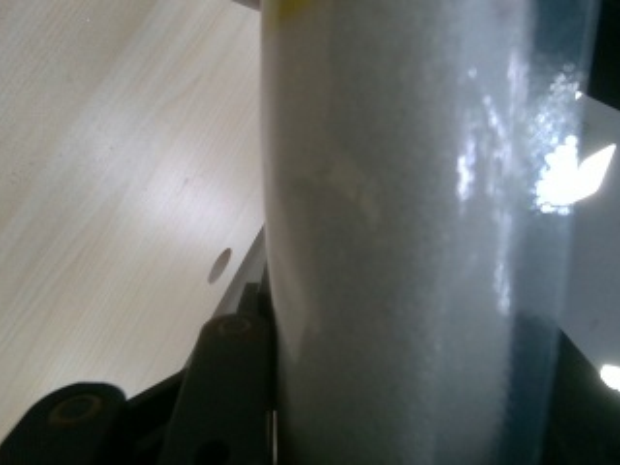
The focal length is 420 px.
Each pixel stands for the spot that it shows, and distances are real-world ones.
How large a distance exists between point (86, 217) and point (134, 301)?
0.139 m

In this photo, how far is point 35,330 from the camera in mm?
262

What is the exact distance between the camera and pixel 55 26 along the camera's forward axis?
17.6 centimetres

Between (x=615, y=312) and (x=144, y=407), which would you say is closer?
(x=144, y=407)

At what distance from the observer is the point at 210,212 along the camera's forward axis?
1.429 ft

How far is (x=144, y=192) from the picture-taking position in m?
0.303

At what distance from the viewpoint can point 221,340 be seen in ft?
0.245

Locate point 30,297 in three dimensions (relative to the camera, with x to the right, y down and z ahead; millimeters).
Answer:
(-161, 37, 243)

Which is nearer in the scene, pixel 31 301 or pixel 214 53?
pixel 31 301

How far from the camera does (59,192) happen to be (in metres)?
0.225

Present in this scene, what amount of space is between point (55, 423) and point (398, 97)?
64 millimetres

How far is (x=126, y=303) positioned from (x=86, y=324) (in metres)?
0.048

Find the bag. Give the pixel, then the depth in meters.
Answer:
(392,221), 0.057 meters

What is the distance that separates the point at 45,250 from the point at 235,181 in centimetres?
24.0

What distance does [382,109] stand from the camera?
0.182 ft

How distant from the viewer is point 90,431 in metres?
0.057

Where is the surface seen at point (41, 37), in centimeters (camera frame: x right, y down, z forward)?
(-11.0, -8.0, 17.4)

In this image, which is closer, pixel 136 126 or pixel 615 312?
pixel 136 126
